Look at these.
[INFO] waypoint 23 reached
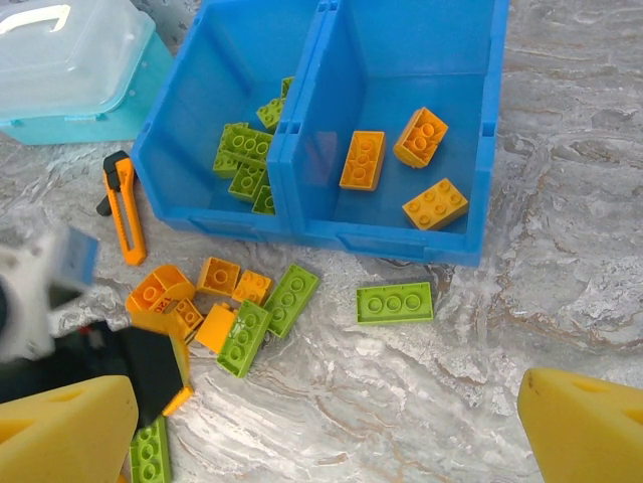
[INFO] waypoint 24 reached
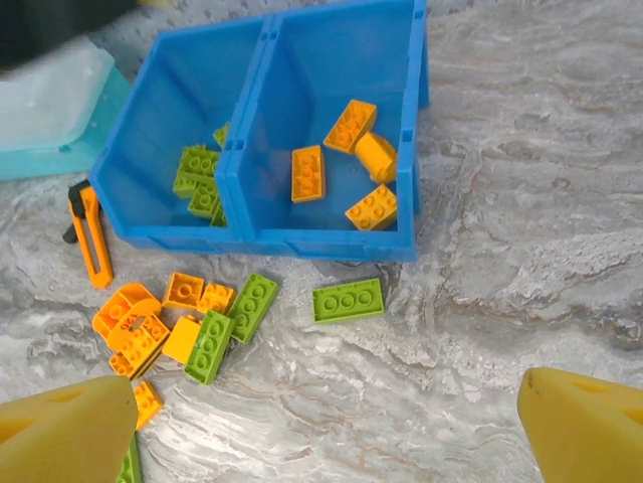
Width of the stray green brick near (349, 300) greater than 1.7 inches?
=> No
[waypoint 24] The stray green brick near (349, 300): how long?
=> Estimated 2.5 inches.
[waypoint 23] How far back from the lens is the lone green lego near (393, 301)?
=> Estimated at 13.3 inches.
